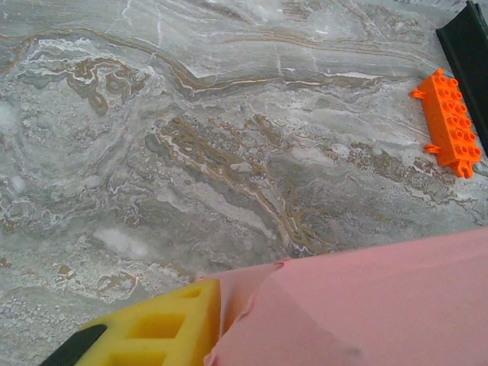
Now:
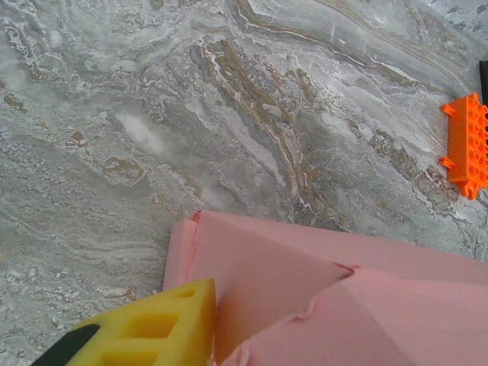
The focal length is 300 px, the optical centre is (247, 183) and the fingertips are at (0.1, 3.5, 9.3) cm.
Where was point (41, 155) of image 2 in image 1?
[36, 301]
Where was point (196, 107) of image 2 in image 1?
[167, 195]
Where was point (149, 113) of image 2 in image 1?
[125, 219]
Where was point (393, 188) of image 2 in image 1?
[385, 196]
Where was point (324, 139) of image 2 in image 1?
[301, 176]
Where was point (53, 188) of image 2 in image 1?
[56, 329]
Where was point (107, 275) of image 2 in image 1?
out of view
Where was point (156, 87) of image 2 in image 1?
[124, 191]
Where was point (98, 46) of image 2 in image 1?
[59, 174]
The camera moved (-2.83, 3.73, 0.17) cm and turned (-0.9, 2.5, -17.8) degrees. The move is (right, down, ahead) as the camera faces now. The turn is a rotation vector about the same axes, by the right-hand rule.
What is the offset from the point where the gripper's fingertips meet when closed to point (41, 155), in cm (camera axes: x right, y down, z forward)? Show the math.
Match in image 1: (36, 301)
Lens distortion: small
Without the rotation = (36, 301) rotated by (0.9, -2.5, 17.8) degrees = (-10, 226)
Shift in y = 226 - 155 = 71 px
Pixels from centre = 226 - 183 = 43 px
Depth = (focal length · move down - pixels from centre · move ahead) / shift = (300 · 3.73 - 43 · 0.17) / 71 = (1119 - 7.31) / 71 = 1111.69 / 71 = 15.7 cm
Right of the camera ≈ -11.0 cm
Down from the camera ≈ -1.5 cm
Offset = (right, down, depth) - fingertips = (-11.0, -1.5, 15.7) - (0.1, 3.5, 9.3) = (-11.1, -5.0, 6.4) cm
Between the fingers? no
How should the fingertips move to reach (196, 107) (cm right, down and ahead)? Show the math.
Match in image 1: (167, 195)
Lens distortion: small
Without the rotation = (167, 195) rotated by (0.9, -2.5, 17.8) degrees = (154, 163)
Shift in y = 163 - 107 = 56 px
Pixels from centre = 163 - 183 = -20 px
Depth = (focal length · move down - pixels from centre · move ahead) / shift = (300 · 3.73 - (-20) · 0.17) / 56 = (1119 - (-3.4)) / 56 = 1122.4 / 56 = 20.0 cm
Right of the camera = (x - centre x) · depth / focal length = (196 - 247) · 20.0 / 300 = -3.4 cm
Down from the camera = (y - centre y) · depth / focal length = (107 - 183) · 20.0 / 300 = -5.1 cm
Offset = (right, down, depth) - fingertips = (-3.4, -5.1, 20.0) - (0.1, 3.5, 9.3) = (-3.5, -8.6, 10.7) cm
Between the fingers? no
